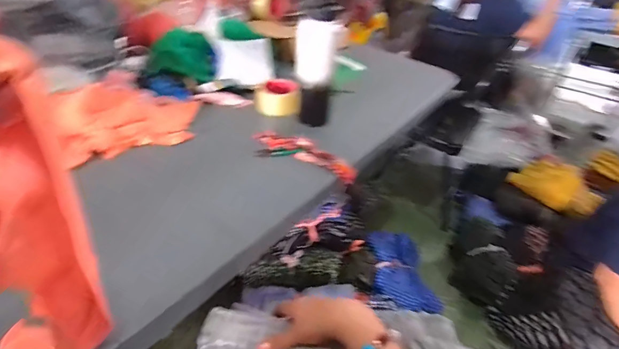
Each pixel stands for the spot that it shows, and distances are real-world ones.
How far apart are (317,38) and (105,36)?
66.7cm

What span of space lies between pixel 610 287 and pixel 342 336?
1.075 m

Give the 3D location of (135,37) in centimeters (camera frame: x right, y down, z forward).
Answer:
(-53.6, -42.2, 103.8)

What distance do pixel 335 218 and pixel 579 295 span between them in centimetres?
77.5

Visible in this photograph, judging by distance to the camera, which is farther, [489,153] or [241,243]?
[489,153]

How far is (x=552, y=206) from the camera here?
142.2 centimetres

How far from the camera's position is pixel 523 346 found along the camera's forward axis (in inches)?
42.25

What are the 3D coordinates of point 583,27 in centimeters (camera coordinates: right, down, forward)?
(160.3, -86.2, 197.2)

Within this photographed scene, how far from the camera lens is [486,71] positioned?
1476 mm

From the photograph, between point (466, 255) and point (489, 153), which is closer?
point (466, 255)

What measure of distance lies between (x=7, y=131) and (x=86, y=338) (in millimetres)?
208

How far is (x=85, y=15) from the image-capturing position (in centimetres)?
84.5

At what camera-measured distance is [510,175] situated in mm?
1602

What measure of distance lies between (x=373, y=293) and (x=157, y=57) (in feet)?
3.055

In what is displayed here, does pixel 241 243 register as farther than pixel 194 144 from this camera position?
No

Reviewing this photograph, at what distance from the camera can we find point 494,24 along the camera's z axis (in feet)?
5.007

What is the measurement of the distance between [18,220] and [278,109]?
1.892 ft

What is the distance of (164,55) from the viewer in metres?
0.845

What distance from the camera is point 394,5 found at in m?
2.408

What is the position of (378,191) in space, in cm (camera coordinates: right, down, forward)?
(31.1, 7.8, 151.5)

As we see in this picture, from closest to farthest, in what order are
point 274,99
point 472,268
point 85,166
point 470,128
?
point 85,166, point 274,99, point 472,268, point 470,128

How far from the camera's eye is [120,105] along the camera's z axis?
66.3cm

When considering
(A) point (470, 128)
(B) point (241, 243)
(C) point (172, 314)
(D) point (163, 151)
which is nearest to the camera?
(C) point (172, 314)
